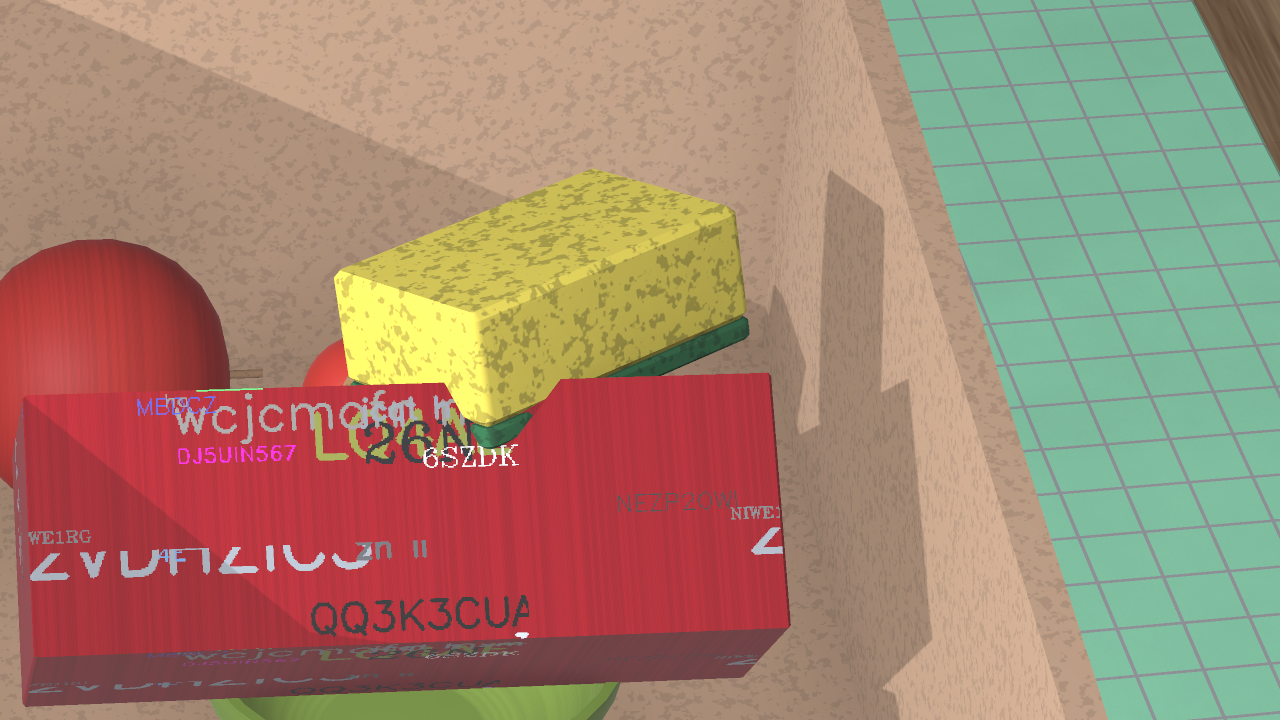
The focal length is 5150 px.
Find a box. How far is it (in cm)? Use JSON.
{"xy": [394, 540], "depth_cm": 135.2}
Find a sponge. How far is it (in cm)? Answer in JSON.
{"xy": [547, 297], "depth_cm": 136.1}
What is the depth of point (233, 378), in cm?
152.4
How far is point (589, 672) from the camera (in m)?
1.41
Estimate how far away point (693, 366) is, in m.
1.61
